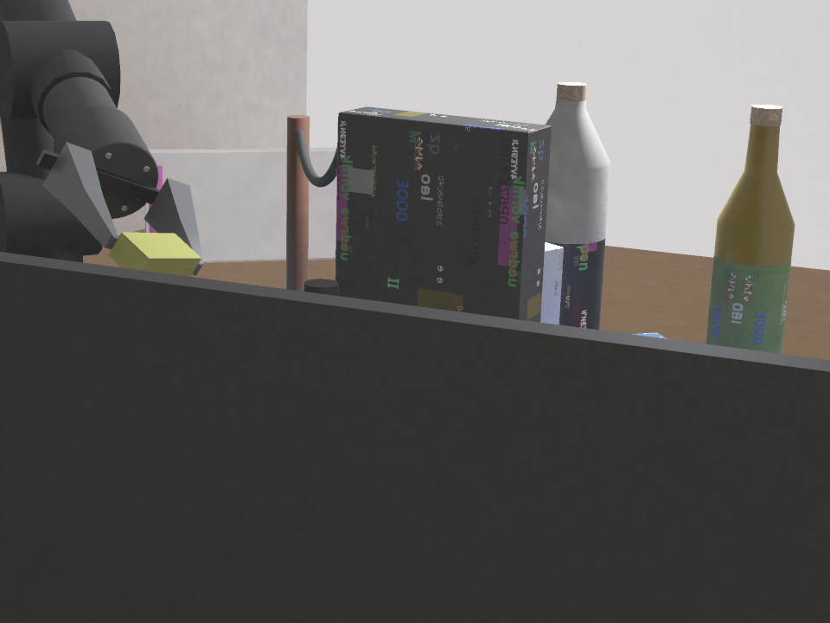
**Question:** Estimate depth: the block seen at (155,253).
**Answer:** 102 centimetres

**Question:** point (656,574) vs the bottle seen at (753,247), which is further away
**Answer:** The bottle seen at (753,247)

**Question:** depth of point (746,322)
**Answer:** 143 centimetres

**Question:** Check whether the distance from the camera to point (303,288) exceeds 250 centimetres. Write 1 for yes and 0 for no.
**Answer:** 0

